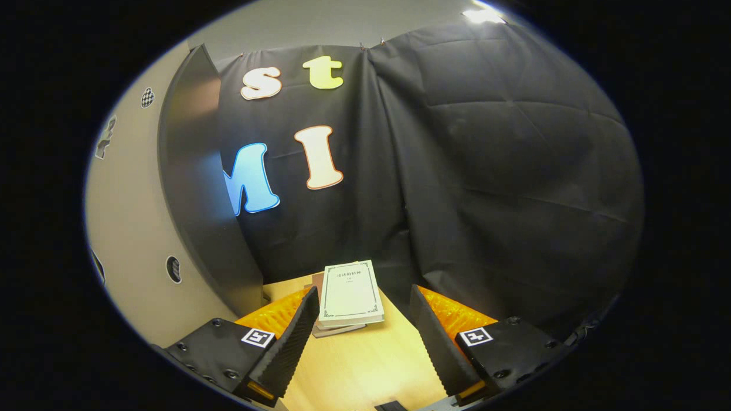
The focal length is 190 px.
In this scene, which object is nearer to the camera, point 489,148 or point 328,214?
point 489,148

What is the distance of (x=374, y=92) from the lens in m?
0.79

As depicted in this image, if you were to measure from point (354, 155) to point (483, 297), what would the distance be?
91.4cm

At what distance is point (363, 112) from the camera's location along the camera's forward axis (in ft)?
2.67

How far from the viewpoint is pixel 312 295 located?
0.416 ft

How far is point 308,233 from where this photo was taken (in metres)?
0.82

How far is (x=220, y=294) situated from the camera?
0.25 meters

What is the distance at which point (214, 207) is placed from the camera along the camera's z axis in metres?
0.35

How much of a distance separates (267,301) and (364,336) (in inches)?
16.61

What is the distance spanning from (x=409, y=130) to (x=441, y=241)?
1.760ft

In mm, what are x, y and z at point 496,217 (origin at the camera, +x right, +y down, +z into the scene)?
(440, 42, 514)

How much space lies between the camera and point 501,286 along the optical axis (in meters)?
0.50

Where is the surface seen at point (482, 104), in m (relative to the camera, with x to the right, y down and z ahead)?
(0.391, -0.389, 0.450)

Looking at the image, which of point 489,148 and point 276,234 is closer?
point 489,148

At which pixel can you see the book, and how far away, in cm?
[350, 293], 48.2 cm

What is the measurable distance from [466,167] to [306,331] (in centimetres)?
66.5

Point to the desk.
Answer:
(363, 359)

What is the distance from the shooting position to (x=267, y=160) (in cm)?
68.2
